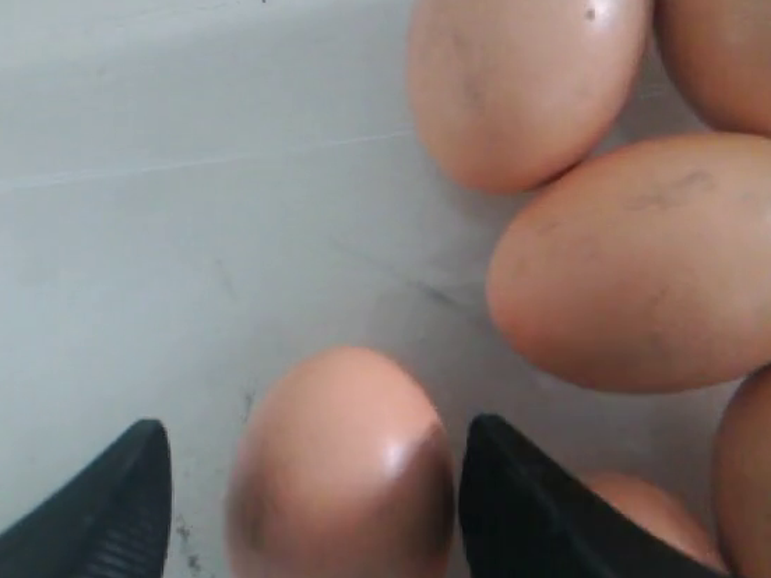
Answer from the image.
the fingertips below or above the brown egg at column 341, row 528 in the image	above
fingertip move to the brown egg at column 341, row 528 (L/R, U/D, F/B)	0.3 centimetres right, 0.2 centimetres down and 1.3 centimetres back
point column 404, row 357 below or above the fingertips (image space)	above
